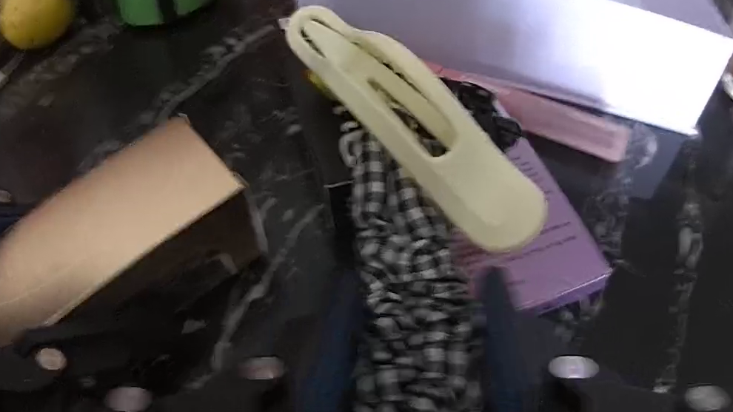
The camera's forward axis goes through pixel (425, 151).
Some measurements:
Relative to the camera, where is the cream hair clip? Axes are x right, y up, z forward; units are m.
Answer:
(0.001, 0.001, 0.115)
If the camera's axes are x right, y up, z forward, what are the coordinates of the black-and-white checked scrunchie relative to the camera, in m?
Answer:
(-0.001, -0.034, 0.114)
